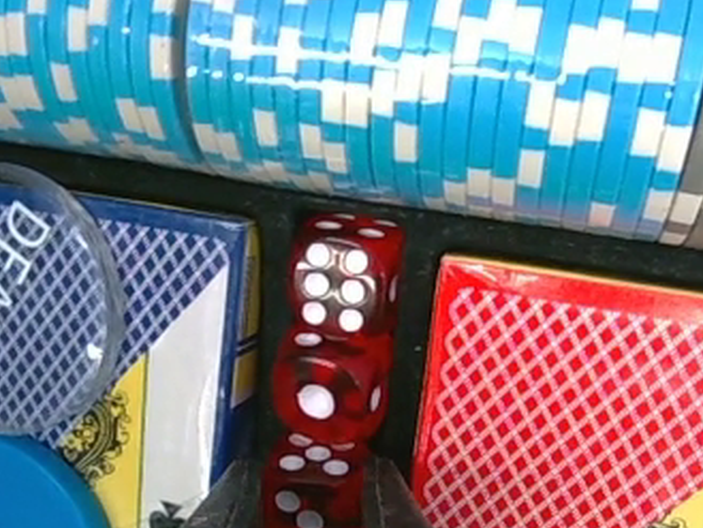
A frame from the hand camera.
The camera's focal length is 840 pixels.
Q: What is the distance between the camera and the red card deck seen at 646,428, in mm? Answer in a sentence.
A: The photo places the red card deck seen at 646,428 at a depth of 126 millimetres.
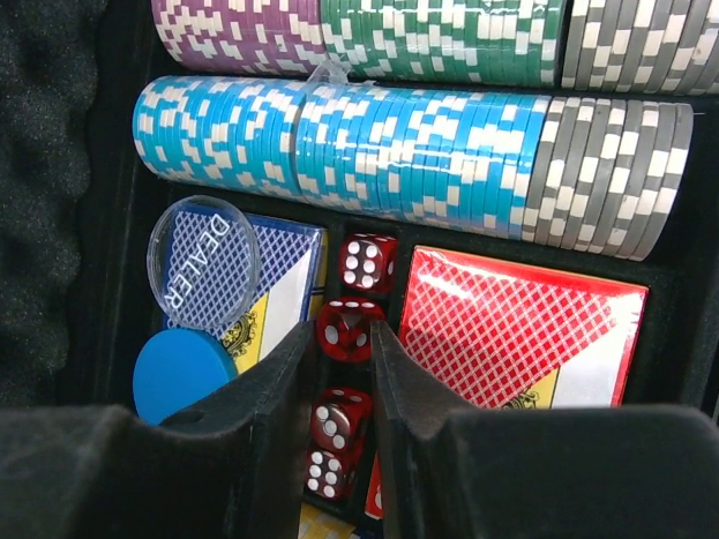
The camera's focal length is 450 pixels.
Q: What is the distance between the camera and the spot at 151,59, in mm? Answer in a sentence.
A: The photo places the spot at 151,59 at a depth of 165 millimetres.
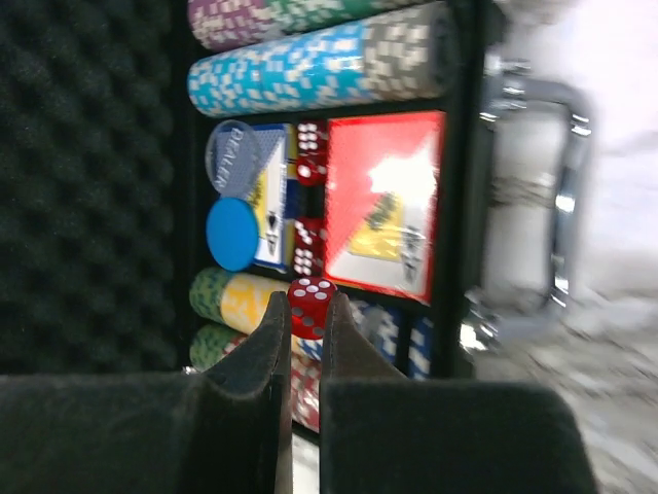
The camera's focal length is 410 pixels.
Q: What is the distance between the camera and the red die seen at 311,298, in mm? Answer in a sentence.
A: The photo places the red die seen at 311,298 at a depth of 134 millimetres.
